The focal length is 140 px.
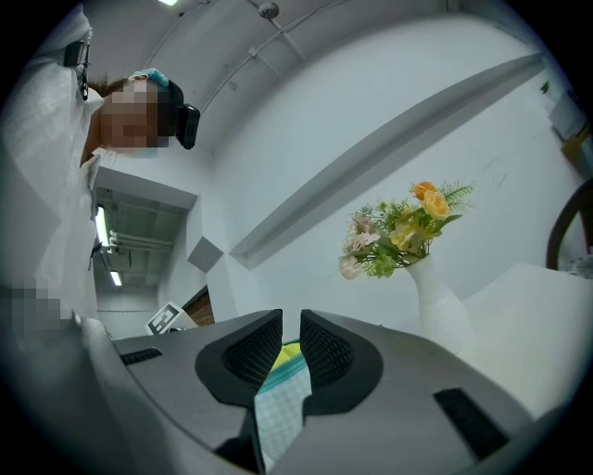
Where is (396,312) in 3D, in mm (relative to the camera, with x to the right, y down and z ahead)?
(445, 302, 485)

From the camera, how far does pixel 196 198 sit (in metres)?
1.123

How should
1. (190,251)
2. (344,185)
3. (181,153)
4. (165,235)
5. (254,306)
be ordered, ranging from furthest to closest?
(165,235) → (181,153) → (190,251) → (254,306) → (344,185)

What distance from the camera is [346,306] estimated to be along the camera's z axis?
0.613 meters

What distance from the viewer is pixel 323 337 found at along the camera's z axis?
77mm

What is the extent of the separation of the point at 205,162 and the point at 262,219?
137.7 cm

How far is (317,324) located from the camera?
0.273ft

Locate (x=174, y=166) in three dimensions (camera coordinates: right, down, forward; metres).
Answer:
(-1.182, -0.758, 1.054)

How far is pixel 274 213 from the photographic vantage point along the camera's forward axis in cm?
77.1

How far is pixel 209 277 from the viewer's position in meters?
1.037

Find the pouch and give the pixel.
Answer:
[279, 409]

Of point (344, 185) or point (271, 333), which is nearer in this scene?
point (271, 333)

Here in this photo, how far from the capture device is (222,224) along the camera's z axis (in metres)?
1.047

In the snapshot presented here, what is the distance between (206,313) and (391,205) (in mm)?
1925

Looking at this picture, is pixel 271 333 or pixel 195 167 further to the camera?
pixel 195 167

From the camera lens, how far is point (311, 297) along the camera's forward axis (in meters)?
0.720

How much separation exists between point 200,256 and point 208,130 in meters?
1.571

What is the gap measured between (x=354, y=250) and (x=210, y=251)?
1.013 meters
